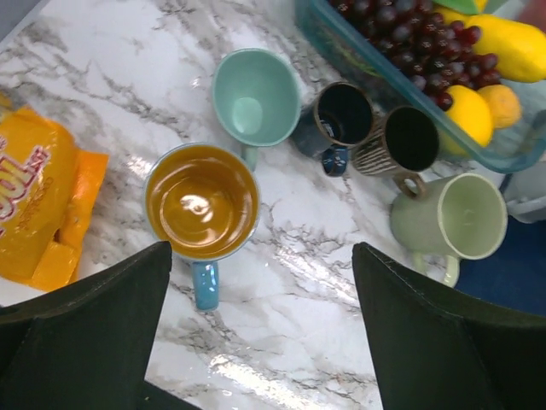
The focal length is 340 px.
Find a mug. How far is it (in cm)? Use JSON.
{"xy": [459, 222], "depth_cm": 39.7}
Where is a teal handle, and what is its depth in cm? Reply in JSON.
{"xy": [206, 272], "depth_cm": 24.6}
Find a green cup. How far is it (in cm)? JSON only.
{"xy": [254, 85], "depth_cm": 35.4}
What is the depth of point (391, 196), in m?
0.41
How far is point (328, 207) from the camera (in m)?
0.39
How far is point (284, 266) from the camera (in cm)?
36.9
